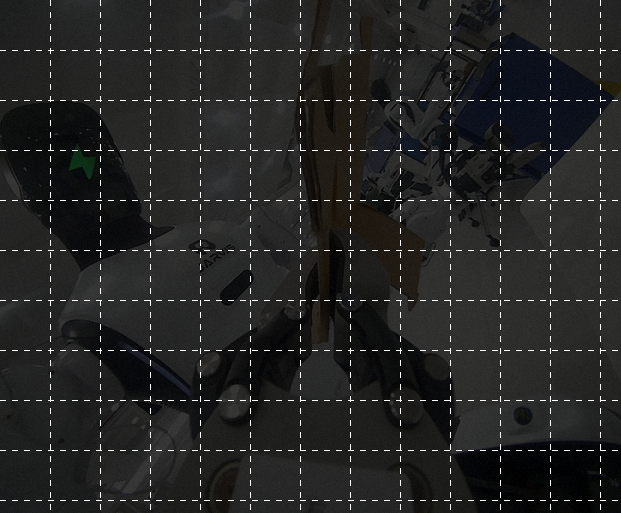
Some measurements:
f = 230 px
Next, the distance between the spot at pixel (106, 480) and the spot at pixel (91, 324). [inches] 257.6
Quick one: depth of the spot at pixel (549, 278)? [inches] 45.4
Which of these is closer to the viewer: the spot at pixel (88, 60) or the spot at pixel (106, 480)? spot at pixel (88, 60)
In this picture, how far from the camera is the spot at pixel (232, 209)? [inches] 224.2
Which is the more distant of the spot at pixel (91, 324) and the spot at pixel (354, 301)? spot at pixel (91, 324)
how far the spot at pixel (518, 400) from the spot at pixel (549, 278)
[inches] 33.8
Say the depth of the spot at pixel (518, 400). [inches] 25.0
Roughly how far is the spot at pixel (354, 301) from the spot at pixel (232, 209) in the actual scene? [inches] 237.9
